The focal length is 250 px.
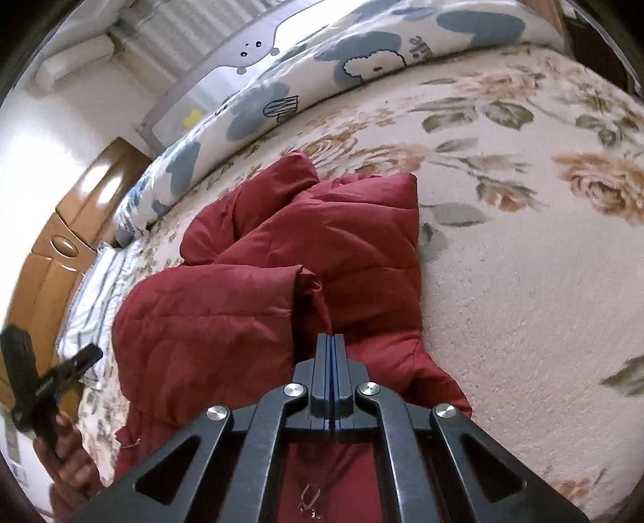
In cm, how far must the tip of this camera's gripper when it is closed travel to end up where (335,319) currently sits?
2.9

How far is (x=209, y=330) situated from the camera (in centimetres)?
13.2

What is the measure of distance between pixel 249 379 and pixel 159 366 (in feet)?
0.248

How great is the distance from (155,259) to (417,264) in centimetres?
73.0

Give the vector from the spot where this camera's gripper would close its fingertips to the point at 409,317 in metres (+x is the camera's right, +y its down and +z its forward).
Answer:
(0.052, -0.010, 0.021)

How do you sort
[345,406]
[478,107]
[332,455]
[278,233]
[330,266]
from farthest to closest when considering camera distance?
[478,107], [278,233], [330,266], [332,455], [345,406]

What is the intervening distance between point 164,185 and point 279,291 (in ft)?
3.050

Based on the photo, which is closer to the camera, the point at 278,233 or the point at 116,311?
the point at 278,233

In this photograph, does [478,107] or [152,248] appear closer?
[478,107]

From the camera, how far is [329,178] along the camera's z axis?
1.080 feet

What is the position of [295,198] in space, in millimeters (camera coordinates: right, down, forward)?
(-37, -90, 280)

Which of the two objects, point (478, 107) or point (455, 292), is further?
point (478, 107)

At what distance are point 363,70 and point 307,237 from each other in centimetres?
56.7

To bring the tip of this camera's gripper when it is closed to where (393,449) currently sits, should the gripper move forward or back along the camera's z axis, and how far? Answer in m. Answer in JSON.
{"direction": "back", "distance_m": 0.078}

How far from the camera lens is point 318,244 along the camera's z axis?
0.167m

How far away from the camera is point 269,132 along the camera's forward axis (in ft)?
2.028

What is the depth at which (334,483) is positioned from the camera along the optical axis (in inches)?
4.40

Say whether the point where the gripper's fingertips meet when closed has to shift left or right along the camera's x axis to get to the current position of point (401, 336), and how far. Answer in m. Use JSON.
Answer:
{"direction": "right", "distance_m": 0.045}

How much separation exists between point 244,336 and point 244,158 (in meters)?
0.633

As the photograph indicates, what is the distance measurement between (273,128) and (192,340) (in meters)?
0.674

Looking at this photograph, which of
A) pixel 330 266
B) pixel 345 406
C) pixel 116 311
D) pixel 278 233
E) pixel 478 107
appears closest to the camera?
pixel 345 406

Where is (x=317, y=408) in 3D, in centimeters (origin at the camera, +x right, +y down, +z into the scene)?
(-0.3, 4.4, 7.4)

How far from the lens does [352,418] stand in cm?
7.1

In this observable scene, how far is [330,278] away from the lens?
162 millimetres

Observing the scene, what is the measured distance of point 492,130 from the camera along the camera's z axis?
0.222m

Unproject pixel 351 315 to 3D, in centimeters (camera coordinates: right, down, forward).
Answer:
(1.5, 2.5, 15.5)

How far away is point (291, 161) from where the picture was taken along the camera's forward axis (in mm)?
290
